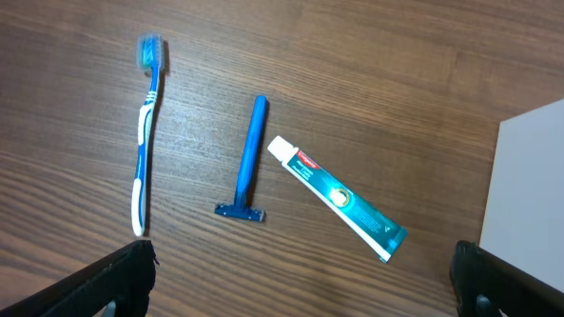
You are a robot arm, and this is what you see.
- Would you say my fingertips are to the right of the blue plastic razor at (238,210)?
- yes
- Is the blue-white toothbrush at (150,60) positioned left of the gripper?
- yes
- Looking at the picture, is the small toothpaste tube at (379,230) to the right or to the left of the fingertips?
- right
- Which direction on screen, down or up, brings the blue plastic razor at (238,210) to the blue-white toothbrush at (150,60)?
- up
